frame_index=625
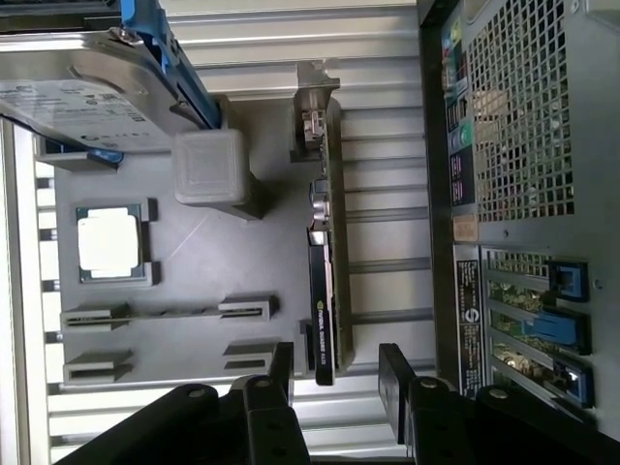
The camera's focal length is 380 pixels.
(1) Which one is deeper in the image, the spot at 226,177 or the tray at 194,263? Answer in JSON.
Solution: {"answer": "tray at 194,263"}
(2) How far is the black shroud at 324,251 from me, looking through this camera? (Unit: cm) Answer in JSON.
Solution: {"answer_cm": 21.4}
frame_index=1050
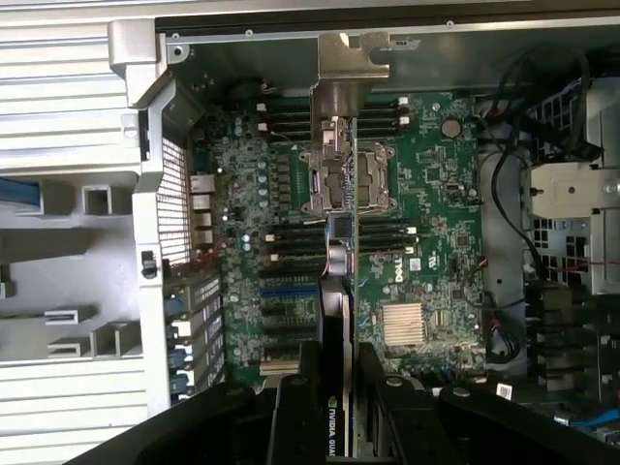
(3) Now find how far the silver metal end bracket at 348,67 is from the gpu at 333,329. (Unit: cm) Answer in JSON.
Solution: {"answer_cm": 10.2}
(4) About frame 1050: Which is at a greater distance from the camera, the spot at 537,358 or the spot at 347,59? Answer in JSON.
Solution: {"answer": "spot at 537,358"}
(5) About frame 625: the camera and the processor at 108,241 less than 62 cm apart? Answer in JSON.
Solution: {"answer": true}
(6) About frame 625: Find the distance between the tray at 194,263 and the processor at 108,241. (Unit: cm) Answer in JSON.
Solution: {"answer_cm": 6.1}
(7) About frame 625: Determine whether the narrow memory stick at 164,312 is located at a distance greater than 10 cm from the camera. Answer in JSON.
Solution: {"answer": true}
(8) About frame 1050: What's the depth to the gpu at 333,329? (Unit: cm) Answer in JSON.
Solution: {"answer_cm": 15.5}
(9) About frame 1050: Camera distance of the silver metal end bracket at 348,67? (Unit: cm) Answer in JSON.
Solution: {"answer_cm": 14.3}
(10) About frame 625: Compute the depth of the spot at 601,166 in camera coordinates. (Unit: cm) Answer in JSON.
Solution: {"answer_cm": 13.6}
